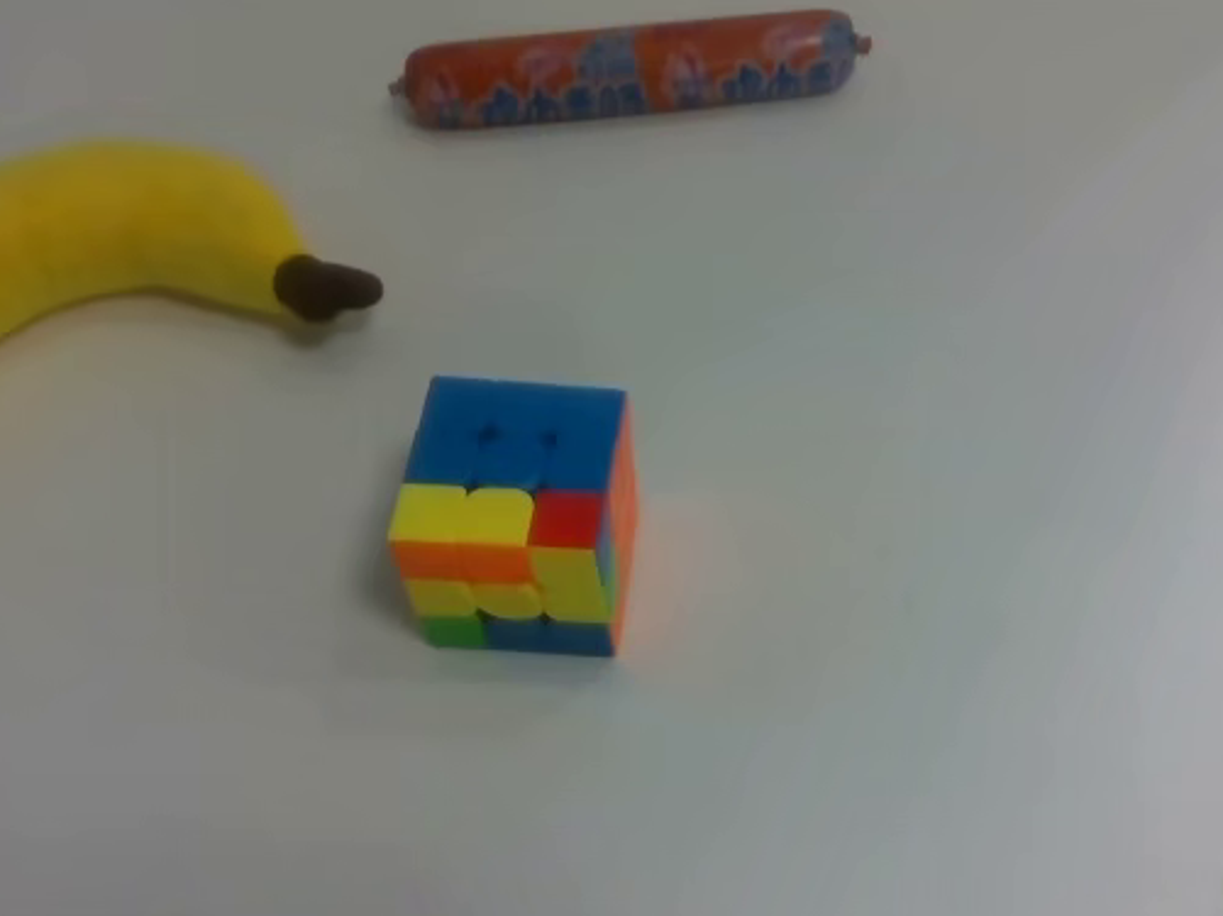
What is the length of the sausage at its widest or tallest, whichever is longer? 20.3 cm
Width of the sausage please. 3.5 cm
The sausage or the cube: which one is farther away from the camera? the sausage
dist the cube at (521, 519) to the sausage at (631, 64)? 29.5 cm
